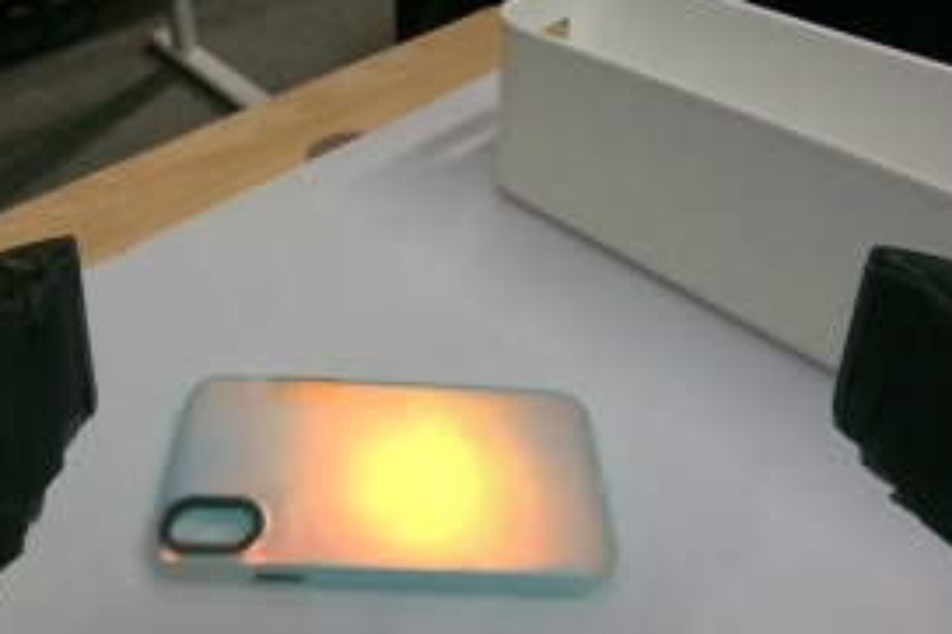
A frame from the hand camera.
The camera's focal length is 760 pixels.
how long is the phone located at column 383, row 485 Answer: Roughly 146 mm at its longest.
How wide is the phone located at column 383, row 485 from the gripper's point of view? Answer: 70 mm wide.
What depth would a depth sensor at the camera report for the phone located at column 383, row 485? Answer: The phone located at column 383, row 485 sits about 250 mm away.
